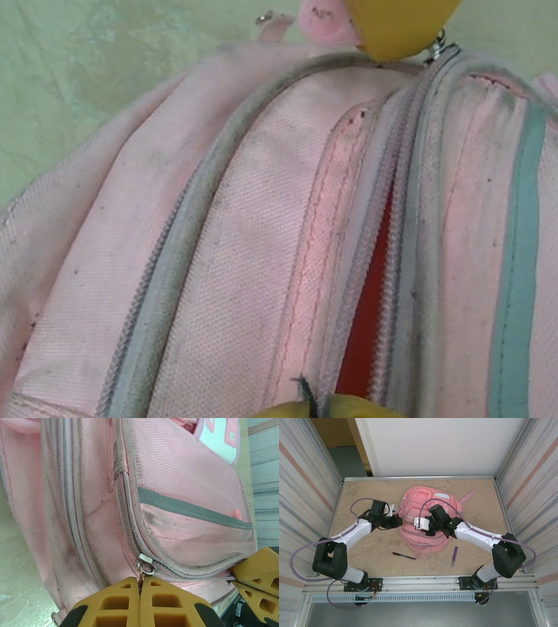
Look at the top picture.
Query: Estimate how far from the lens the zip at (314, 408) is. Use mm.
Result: 83
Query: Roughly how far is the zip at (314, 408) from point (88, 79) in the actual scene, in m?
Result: 0.196
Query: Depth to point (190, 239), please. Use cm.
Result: 11.0
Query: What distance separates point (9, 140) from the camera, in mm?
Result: 214
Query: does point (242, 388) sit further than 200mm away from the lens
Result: nope
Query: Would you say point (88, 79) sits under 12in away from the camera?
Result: yep
